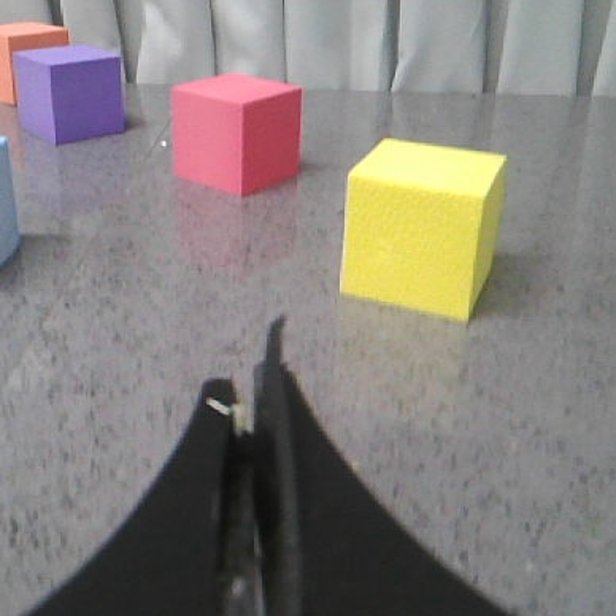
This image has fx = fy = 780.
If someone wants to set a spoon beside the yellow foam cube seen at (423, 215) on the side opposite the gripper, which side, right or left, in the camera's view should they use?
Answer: Right
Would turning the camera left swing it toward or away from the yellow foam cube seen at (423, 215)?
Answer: Away from
